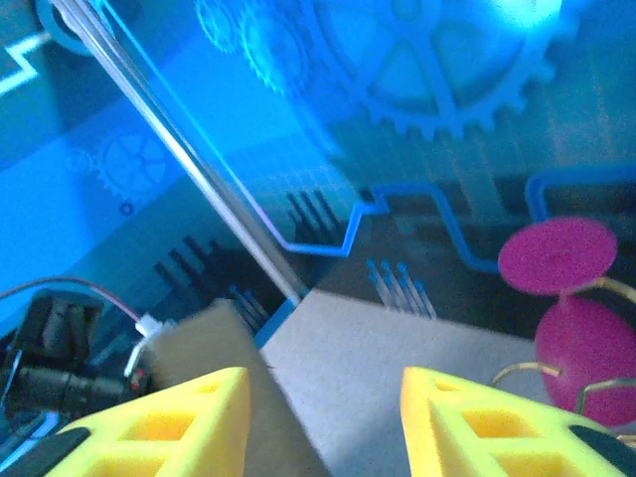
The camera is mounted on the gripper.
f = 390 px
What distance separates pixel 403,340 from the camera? About 70.4 cm.
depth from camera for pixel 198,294 About 89.2 cm.
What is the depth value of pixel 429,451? About 7.1 cm.
